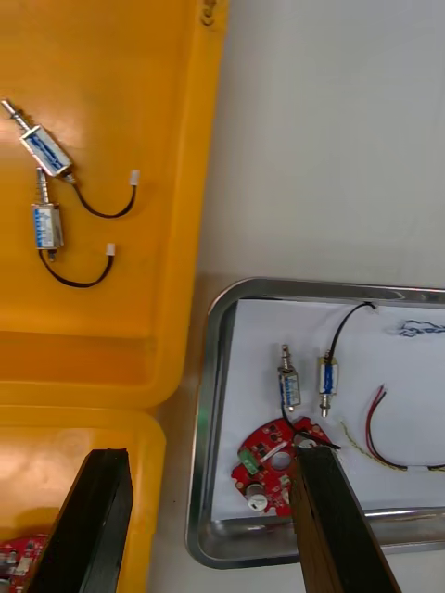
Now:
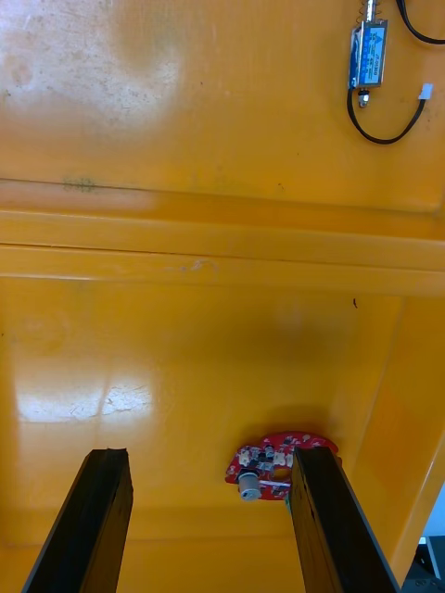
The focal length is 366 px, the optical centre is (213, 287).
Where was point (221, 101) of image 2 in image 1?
out of view
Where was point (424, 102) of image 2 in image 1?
[112, 257]
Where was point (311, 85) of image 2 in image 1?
[11, 243]
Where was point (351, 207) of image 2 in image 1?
[64, 336]
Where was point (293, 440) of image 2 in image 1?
[34, 546]
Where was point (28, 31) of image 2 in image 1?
out of view
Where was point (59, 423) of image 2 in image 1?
out of view
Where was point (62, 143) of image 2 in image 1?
out of view
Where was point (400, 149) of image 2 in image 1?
[100, 291]
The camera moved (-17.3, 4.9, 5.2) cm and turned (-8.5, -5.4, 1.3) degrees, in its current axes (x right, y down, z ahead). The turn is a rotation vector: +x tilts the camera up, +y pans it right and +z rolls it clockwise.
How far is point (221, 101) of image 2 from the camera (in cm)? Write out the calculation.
Match in image 1: out of view, so can't triangulate
Depth by eye ≈ 20.3 cm
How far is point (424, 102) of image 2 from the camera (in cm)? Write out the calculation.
Match in image 1: (112, 257)
Lens distortion: small
Corrected for the turn = (112, 257) rotated by (8.5, 5.4, -1.3) degrees = (145, 204)
Parallax in x = 145 − 424 = -279 px
Pixels from centre = 145 − 213 = -68 px
Depth = (focal length × move right − pixels from centre × move ahead) / parallax = (366 × (-17.3) − (-68) × 5.2) / (-279) = (-6331.8 − (-353.6)) / (-279) = -5978.2 / (-279) = 21.4 cm
